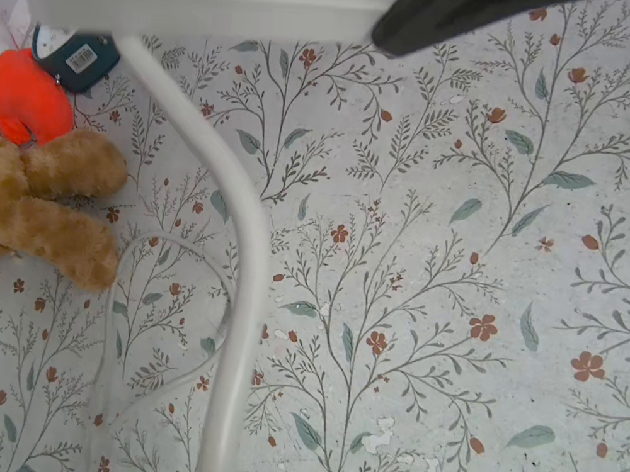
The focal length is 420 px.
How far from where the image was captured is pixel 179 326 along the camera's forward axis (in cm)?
38.4

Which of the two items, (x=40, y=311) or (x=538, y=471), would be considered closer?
(x=538, y=471)

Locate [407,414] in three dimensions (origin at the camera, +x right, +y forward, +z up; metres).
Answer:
(0.067, 0.336, -0.128)

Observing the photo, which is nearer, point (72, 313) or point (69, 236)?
point (69, 236)

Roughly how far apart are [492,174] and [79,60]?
414 mm

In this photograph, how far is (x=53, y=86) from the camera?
42.7 cm

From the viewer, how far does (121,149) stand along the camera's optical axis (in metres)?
0.44

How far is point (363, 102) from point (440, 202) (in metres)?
0.11

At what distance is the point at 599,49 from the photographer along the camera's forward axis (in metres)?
0.38

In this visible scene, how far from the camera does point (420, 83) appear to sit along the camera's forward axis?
1.297 feet

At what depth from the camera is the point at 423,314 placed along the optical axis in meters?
0.35

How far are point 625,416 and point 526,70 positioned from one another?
243mm

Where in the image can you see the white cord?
[246,287]

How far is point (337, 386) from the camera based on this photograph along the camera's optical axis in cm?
34.9

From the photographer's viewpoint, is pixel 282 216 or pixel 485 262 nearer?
pixel 485 262

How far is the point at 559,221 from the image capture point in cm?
35.5

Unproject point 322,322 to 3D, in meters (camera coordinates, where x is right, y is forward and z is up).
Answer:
(0.003, 0.363, -0.069)

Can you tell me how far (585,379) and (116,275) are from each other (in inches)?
15.35
